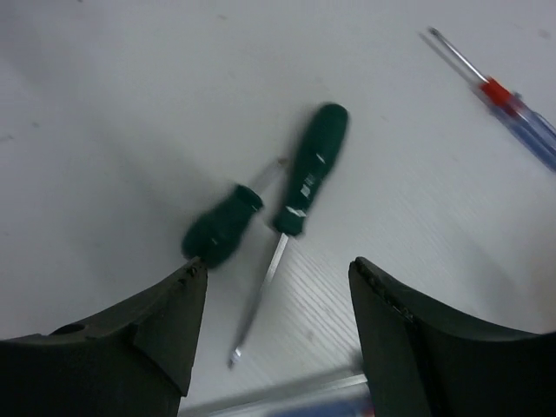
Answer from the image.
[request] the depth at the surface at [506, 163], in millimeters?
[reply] 274 mm.
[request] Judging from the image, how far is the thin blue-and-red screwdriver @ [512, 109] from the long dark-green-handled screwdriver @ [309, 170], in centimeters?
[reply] I get 18.0 cm.
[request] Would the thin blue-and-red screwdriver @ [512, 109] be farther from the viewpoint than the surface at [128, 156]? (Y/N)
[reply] Y
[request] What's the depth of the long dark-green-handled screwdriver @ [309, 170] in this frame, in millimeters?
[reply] Maybe 223 mm.
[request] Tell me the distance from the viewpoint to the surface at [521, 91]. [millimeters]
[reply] Estimated at 283 mm.
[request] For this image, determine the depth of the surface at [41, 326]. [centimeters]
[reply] Around 21.5 cm.
